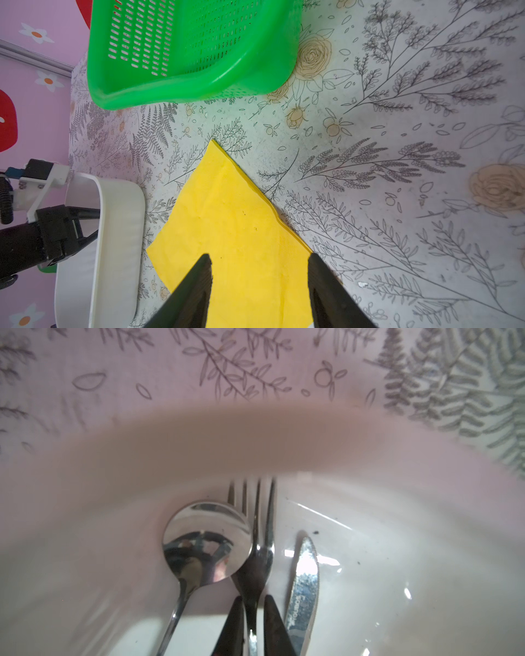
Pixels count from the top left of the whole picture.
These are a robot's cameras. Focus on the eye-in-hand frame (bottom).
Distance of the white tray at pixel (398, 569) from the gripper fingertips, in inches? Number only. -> 3.2
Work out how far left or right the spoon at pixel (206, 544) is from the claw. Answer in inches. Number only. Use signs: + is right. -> -0.8
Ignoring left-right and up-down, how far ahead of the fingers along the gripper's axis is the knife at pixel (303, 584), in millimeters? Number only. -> 6
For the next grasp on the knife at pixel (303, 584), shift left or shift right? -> right
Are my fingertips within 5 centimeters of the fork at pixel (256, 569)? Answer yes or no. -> Yes
